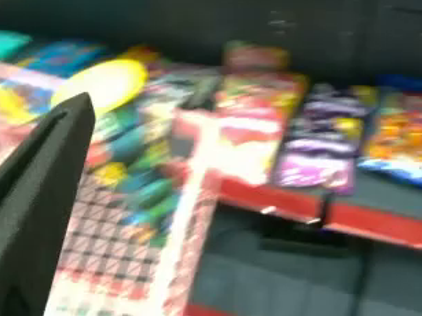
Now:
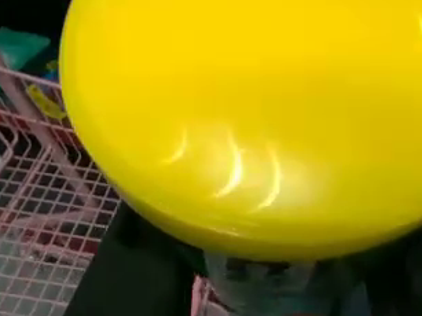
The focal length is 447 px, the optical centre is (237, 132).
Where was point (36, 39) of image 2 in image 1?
[14, 36]
